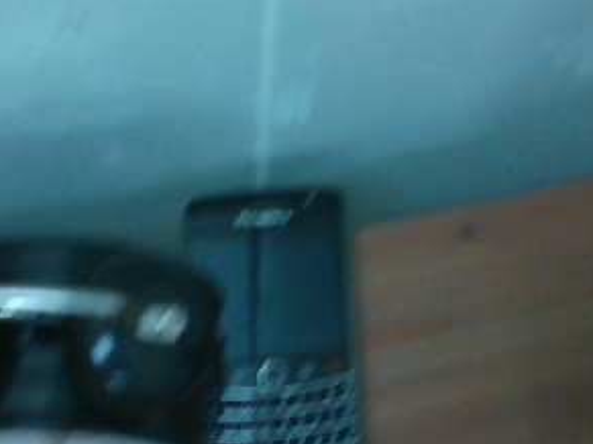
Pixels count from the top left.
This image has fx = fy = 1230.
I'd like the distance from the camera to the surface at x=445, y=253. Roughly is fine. Approximately 18 in.
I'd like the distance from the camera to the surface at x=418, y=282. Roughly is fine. Approximately 18 in.
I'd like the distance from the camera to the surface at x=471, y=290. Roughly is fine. Approximately 18 in.
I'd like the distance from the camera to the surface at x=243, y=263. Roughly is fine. Approximately 17 in.
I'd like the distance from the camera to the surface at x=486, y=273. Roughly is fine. Approximately 18 in.
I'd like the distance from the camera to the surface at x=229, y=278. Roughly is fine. Approximately 17 in.
